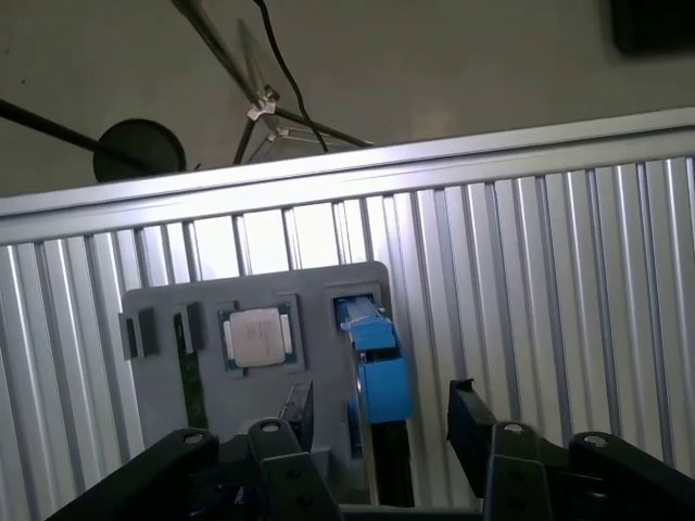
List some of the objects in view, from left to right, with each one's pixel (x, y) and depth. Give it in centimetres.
1. black round base: [151, 142], 112.6 cm
2. gray plastic tray: [159, 322], 32.9 cm
3. blue plastic connector: [382, 368], 18.2 cm

